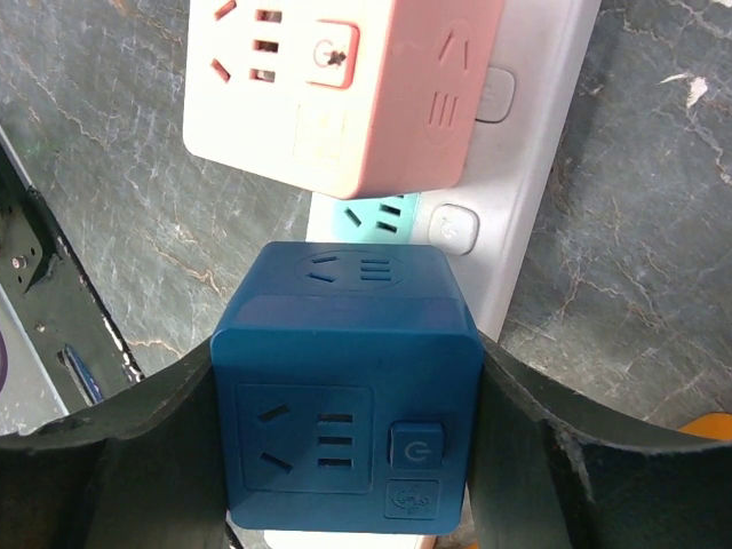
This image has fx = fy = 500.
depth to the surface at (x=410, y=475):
11.7 centimeters.
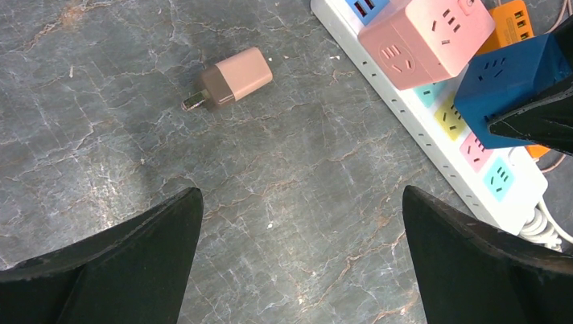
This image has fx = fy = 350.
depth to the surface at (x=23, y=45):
22.2 centimeters.
